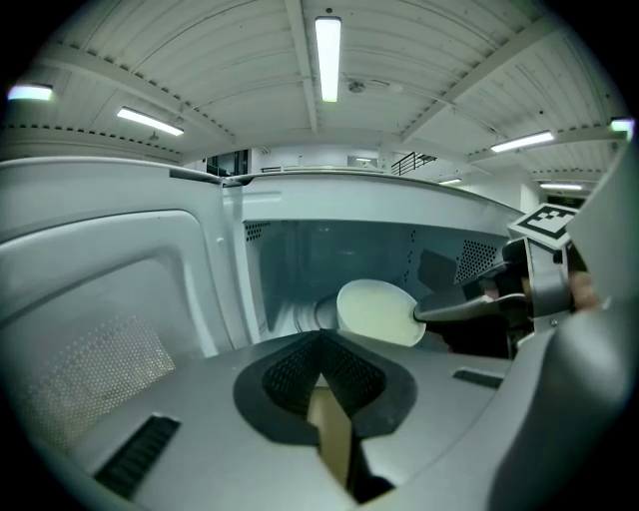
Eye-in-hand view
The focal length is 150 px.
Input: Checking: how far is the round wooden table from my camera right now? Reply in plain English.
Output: I can't find the round wooden table in this picture.
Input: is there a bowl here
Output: Yes.
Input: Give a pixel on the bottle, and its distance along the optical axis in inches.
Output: I don't see any bottle in this image.
